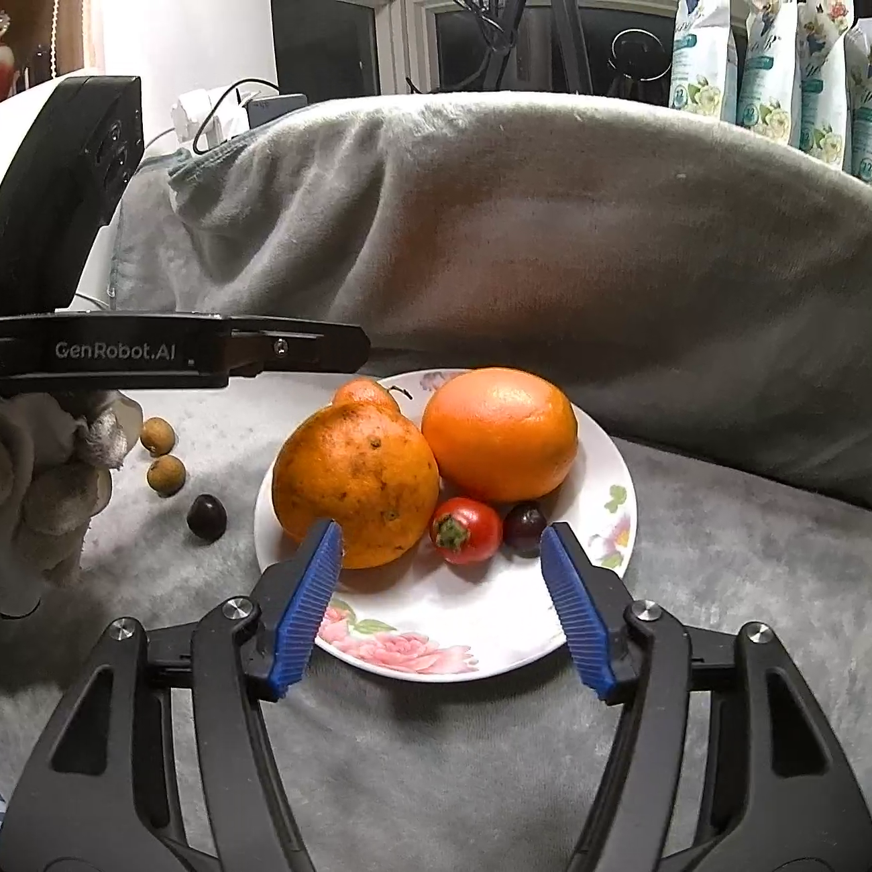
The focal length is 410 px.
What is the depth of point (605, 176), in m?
0.16
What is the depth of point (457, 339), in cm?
25.6
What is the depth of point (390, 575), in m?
0.18
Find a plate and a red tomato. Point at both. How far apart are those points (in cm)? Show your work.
Plate: pixel (413, 619), depth ~ 16.0 cm
Red tomato: pixel (465, 528), depth ~ 16.3 cm
Difference across the image ~ 4.5 cm
Depth difference = 16.3 - 16.0 = 0.3 cm
Straight-line distance = sqrt(difference across the image**2 + depth difference**2) = sqrt(4.5**2 + 0.3**2) = 4.5 cm
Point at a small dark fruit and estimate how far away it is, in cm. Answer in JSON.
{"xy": [208, 519], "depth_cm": 19.8}
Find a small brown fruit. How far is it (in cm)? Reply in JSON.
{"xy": [167, 473], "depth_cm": 22.1}
